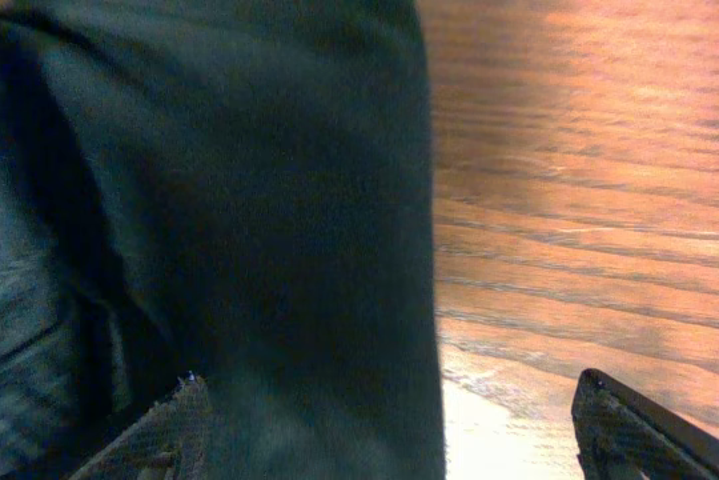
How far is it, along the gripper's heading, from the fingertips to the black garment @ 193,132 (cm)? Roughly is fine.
8
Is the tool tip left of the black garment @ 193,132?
no
